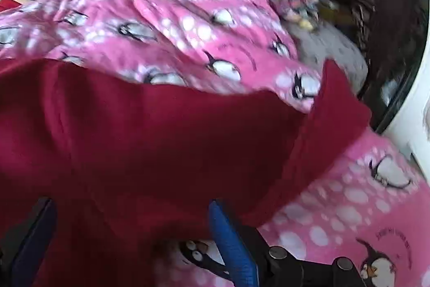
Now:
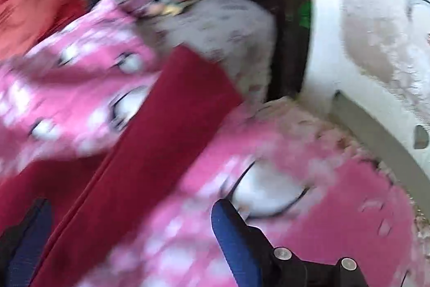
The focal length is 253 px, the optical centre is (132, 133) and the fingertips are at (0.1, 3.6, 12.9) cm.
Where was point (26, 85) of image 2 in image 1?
[205, 23]
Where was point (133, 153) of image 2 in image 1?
[318, 123]
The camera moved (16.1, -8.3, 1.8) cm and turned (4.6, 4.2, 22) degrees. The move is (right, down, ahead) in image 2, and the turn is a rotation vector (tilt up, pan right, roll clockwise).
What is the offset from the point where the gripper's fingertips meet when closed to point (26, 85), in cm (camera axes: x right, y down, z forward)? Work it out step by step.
Same point in image 1: (205, 23)
Lens distortion: too large to triangulate
Depth ~ 31.4 cm
Right of the camera ~ -14.2 cm
Down from the camera ~ -6.5 cm
Offset = (right, down, depth) - fingertips = (-14.2, -6.5, 31.4) - (0.1, 3.6, 12.9) = (-14.3, -10.1, 18.5) cm
Between the fingers? no
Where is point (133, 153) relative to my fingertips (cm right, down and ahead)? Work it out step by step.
Same point in image 1: (318, 123)
Lens distortion: too large to triangulate
Depth ~ 19.9 cm
Right of the camera = (x - centre x) * depth / focal length = (133 - 132) * 19.9 / 253 = 0.1 cm
Down from the camera = (y - centre y) * depth / focal length = (153 - 133) * 19.9 / 253 = 1.6 cm
Offset = (right, down, depth) - fingertips = (0.1, 1.6, 19.9) - (0.1, 3.6, 12.9) = (0.0, -2.0, 7.0) cm
Between the fingers? no
